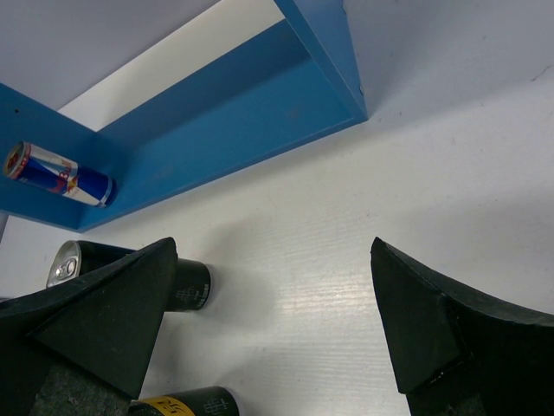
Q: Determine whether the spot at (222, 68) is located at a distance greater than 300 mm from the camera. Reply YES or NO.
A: YES
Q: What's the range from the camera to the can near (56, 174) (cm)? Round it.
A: Around 46 cm.
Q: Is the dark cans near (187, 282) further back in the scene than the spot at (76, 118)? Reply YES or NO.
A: NO
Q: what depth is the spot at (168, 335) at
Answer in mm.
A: Depth: 393 mm.
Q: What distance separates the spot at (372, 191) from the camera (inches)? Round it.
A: It's about 13 in away.
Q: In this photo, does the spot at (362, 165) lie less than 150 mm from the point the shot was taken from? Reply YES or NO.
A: NO
